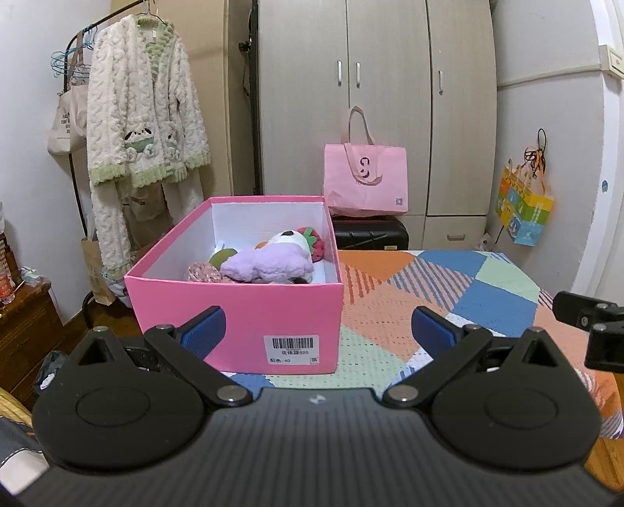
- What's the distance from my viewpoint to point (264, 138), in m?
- 1.099 m
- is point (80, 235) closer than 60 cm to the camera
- no
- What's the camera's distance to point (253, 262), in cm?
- 33.2 cm
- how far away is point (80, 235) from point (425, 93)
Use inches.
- 69.3 in
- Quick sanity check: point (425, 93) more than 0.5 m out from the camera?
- yes
